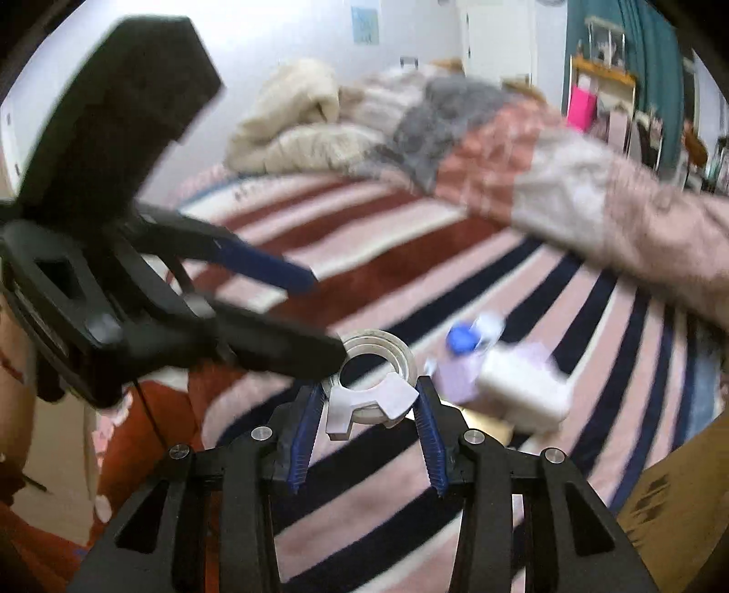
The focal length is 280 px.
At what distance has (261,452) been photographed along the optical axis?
7.0 centimetres

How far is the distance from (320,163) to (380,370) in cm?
52.9

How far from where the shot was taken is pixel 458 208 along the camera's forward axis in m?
0.460

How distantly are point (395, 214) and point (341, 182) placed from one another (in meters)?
0.185

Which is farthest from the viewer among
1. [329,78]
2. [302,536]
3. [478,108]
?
[329,78]

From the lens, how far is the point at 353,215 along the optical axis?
17.41 inches

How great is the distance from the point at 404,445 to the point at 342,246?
272 millimetres

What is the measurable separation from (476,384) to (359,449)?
103 millimetres

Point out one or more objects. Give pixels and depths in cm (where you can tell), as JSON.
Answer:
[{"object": "tape ring", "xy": [372, 381]}, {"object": "bed", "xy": [410, 256], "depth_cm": 35.9}]

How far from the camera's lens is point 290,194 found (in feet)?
1.738

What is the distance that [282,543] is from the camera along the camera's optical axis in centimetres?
14.4

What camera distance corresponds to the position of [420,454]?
192 mm

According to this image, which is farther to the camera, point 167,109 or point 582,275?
point 582,275

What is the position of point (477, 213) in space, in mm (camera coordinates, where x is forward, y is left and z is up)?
(440, -197, 169)

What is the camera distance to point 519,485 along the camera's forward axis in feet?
0.197

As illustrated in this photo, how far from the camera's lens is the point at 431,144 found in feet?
1.595

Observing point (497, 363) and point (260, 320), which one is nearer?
point (260, 320)

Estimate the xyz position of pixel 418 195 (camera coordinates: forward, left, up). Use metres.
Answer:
(0.496, -0.104, 0.219)
